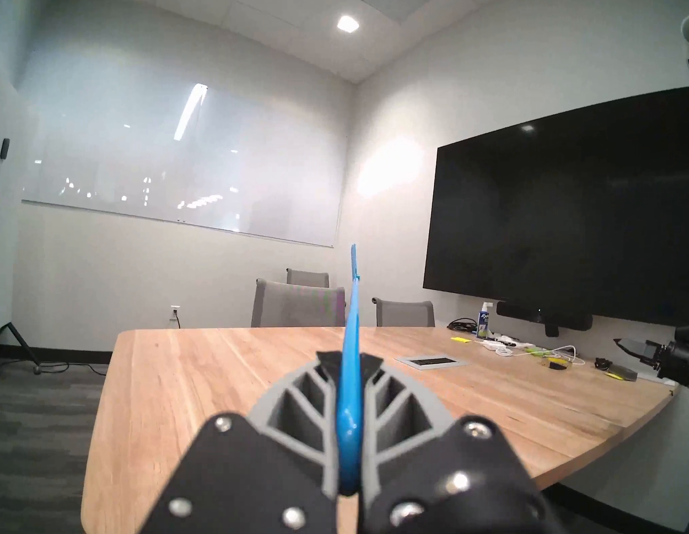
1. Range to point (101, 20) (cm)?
218.2 centimetres
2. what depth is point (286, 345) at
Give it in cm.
104.8 centimetres
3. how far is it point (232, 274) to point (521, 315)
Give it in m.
2.331 metres
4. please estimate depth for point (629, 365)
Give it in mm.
1185 millimetres
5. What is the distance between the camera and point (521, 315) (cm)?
154.4 centimetres
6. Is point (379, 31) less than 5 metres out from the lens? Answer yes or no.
yes
